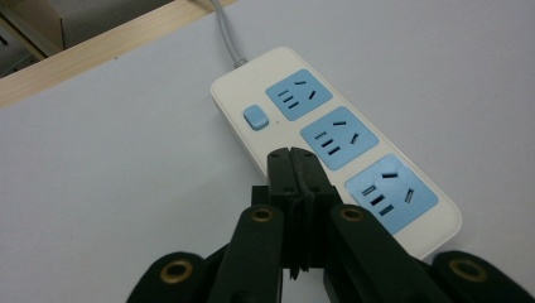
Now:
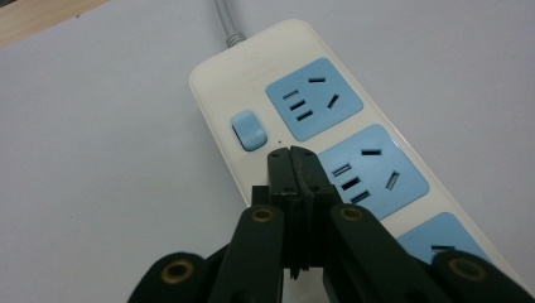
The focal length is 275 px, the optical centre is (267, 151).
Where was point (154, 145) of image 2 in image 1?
[182, 142]
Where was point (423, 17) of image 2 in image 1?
[375, 42]
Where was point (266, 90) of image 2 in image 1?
[266, 91]
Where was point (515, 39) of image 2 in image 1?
[438, 54]
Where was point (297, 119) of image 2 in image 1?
[288, 107]
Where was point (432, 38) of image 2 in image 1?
[382, 56]
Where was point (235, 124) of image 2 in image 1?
[246, 113]
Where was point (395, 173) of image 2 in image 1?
[356, 134]
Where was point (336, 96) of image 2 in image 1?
[314, 92]
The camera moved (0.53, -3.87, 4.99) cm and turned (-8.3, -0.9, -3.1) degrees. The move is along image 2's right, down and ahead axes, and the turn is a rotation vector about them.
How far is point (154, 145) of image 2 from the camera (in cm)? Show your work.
Same point in image 1: (182, 142)
Lens distortion: small
Corrected for the turn = (182, 142) rotated by (8.3, 0.9, 3.1) degrees = (187, 97)
Disparity in y = 97 - 145 = -48 px
Pixels from centre = 97 - 151 = -54 px
Depth = (focal length * move down - pixels from centre * move ahead) / disparity = (275 * (-3.87) - (-54) * 4.99) / (-48) = (-1064.25 - (-269.46)) / (-48) = -794.79 / (-48) = 16.6 cm
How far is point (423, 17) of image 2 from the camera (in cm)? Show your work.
Same point in image 1: (375, 42)
Lens distortion: small
Corrected for the turn = (375, 42) rotated by (8.3, 0.9, 3.1) degrees = (395, -1)
Disparity in x = 395 - 423 = -28 px
Pixels from centre = 395 - 267 = 128 px
Depth = (focal length * move right - pixels from centre * move ahead) / disparity = (275 * 0.53 - 128 * 4.99) / (-28) = (145.75 - 638.72) / (-28) = -492.97 / (-28) = 17.6 cm
